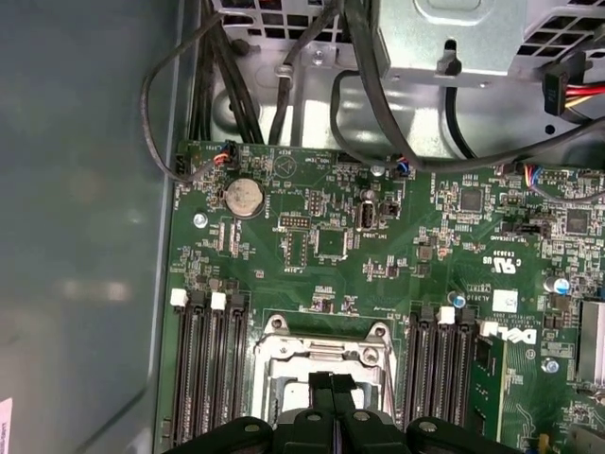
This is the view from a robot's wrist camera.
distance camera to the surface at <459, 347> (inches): 7.7
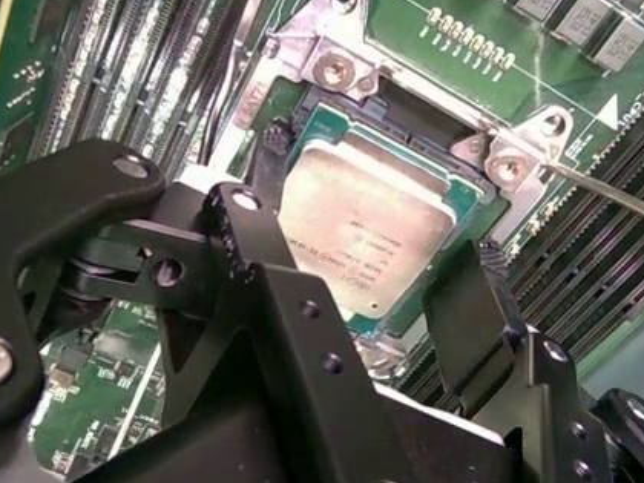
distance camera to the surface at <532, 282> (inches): 6.4
